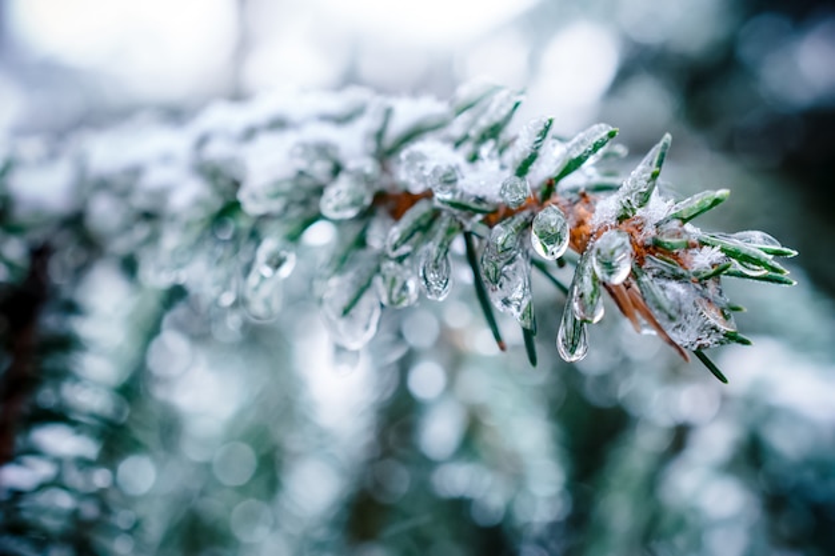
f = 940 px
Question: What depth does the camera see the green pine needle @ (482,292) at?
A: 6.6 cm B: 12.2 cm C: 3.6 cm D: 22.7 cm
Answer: B

